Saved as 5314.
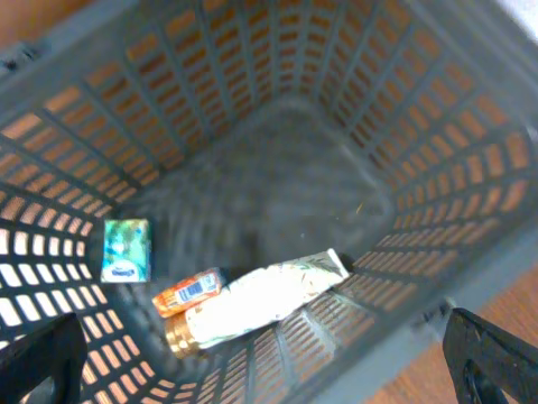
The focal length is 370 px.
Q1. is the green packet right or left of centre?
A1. Left.

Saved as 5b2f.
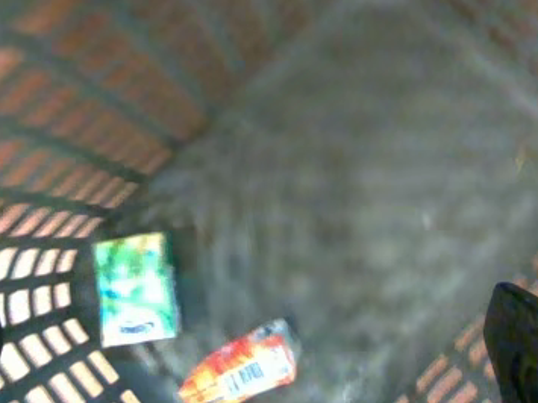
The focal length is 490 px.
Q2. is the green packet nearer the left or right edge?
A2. Left.

